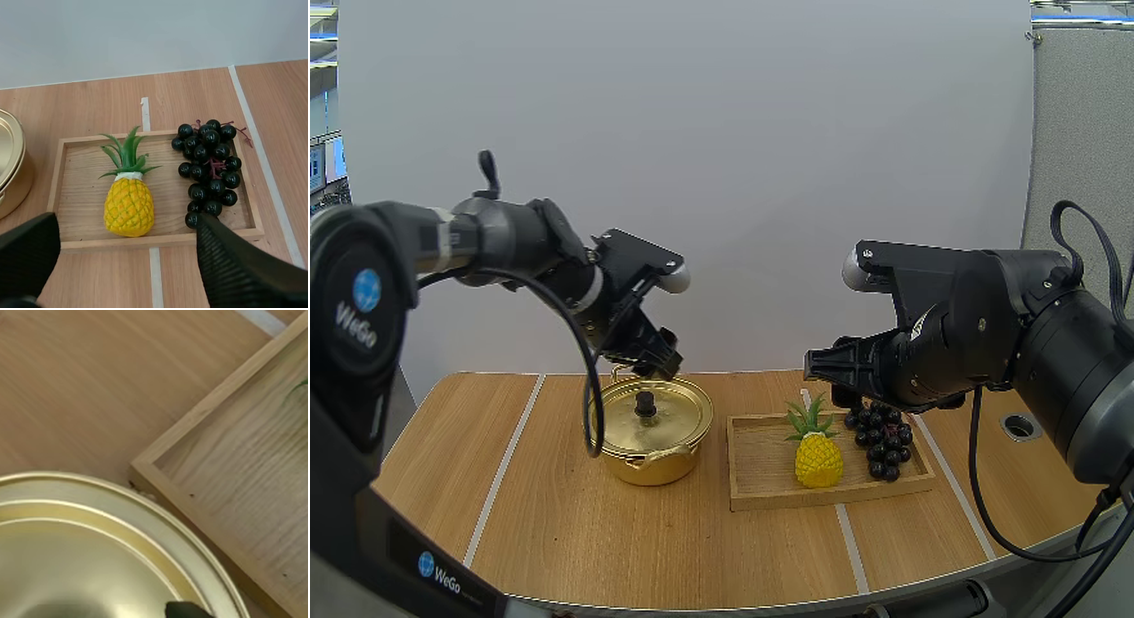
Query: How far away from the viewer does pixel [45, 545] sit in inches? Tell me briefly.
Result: Roughly 8.2 inches.
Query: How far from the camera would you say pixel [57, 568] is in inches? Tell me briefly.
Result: Close to 8.0 inches.
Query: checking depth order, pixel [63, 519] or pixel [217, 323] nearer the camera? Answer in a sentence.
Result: I'd say pixel [63, 519].
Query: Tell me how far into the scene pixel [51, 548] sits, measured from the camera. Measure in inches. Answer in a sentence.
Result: It's roughly 8.2 inches from the lens.
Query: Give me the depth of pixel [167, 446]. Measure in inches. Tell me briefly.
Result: Maybe 10.9 inches.
